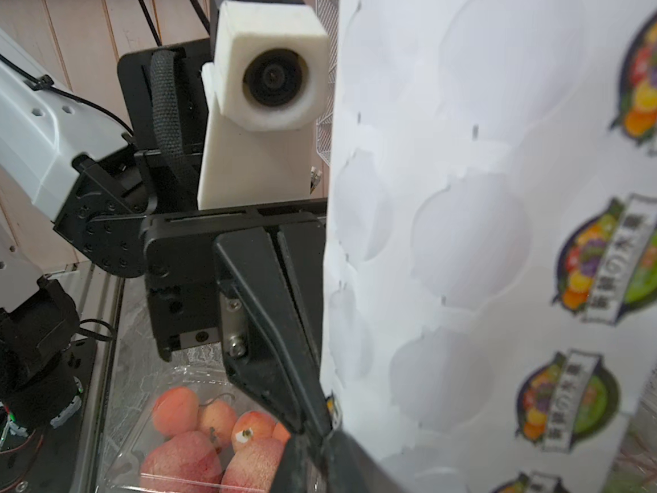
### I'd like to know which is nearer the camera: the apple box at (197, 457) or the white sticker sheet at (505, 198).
the white sticker sheet

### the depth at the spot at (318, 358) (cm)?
11.1 centimeters

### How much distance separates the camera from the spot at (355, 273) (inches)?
3.0 inches

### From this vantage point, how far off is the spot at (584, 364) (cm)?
6.6 centimeters

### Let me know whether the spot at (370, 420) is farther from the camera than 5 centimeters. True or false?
true

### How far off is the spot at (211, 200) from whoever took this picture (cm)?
17.0 centimeters

